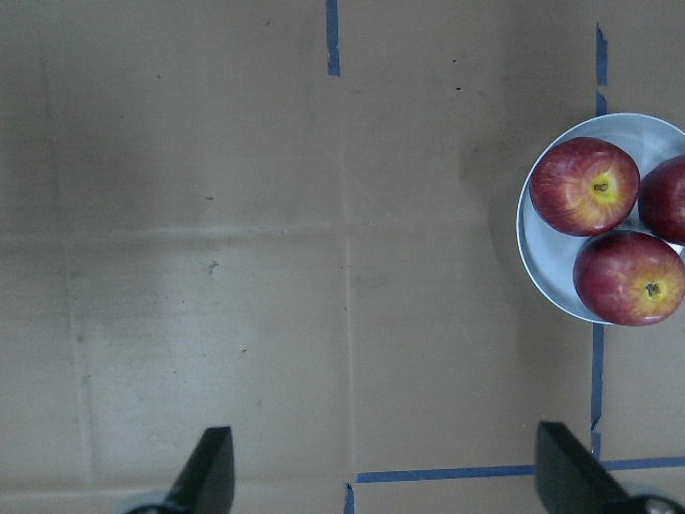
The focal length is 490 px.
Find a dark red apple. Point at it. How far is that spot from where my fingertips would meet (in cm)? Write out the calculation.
Where the fingertips would meet: at (382, 439), depth ~ 16.0 cm
Dark red apple: at (661, 187), depth ~ 39.6 cm
Forward = object depth - fingertip depth = 39.6 - 16.0 = 23.6 cm
Right of the fingertips ~ 24.0 cm
Down from the fingertips ~ -11.3 cm
Total distance = sqrt(forward**2 + right**2 + down**2) = sqrt(23.6**2 + 24.0**2 + (-11.3)**2) = 35.5 cm
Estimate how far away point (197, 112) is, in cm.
43.0
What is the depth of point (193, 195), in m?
0.436
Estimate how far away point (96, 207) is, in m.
0.435
